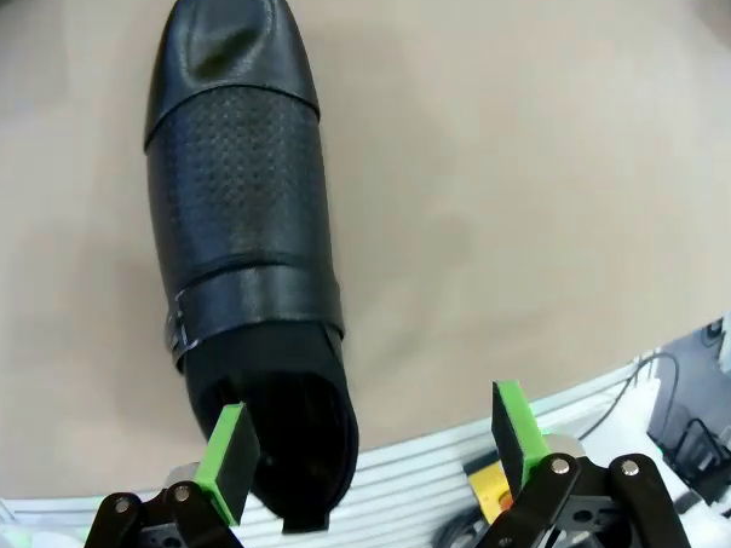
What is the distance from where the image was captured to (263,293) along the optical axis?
0.540ft

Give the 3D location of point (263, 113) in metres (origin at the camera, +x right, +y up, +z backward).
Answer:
(-0.042, 0.067, -0.171)

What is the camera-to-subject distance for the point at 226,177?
0.166 meters

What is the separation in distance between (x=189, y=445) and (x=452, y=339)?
7.72 inches

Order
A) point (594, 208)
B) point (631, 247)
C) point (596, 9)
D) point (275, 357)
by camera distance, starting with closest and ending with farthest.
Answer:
point (275, 357) < point (596, 9) < point (594, 208) < point (631, 247)

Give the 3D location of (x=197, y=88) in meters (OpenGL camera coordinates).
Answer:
(-0.070, 0.078, -0.165)

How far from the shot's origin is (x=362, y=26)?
0.204 metres

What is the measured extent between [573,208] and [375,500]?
0.446 m

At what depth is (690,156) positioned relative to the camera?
280 millimetres

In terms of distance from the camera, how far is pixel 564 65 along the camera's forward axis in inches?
9.19

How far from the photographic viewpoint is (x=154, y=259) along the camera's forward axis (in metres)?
0.225

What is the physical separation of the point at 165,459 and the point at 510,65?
1.130 feet

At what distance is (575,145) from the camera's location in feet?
0.836

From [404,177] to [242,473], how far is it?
6.90 inches

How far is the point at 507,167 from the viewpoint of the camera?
0.250 m

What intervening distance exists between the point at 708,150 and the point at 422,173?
0.267m

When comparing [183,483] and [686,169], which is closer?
[183,483]

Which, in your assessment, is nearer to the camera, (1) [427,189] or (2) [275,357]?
(2) [275,357]

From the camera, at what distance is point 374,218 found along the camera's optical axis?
0.245 m

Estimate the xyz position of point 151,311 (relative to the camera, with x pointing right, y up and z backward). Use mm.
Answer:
(-124, -22, -235)

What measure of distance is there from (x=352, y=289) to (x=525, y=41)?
0.597ft

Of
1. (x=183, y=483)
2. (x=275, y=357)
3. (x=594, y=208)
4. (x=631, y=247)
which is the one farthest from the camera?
(x=631, y=247)

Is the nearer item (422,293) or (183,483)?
(183,483)
